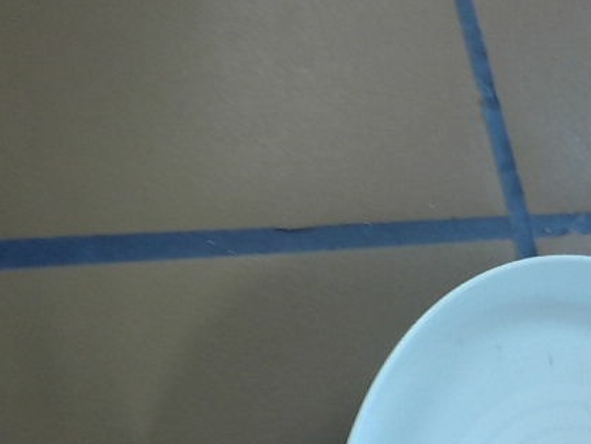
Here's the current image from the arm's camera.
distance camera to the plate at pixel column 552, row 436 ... 21.8 centimetres
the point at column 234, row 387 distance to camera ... 21.1 centimetres
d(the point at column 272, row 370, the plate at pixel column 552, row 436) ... 9.5 centimetres
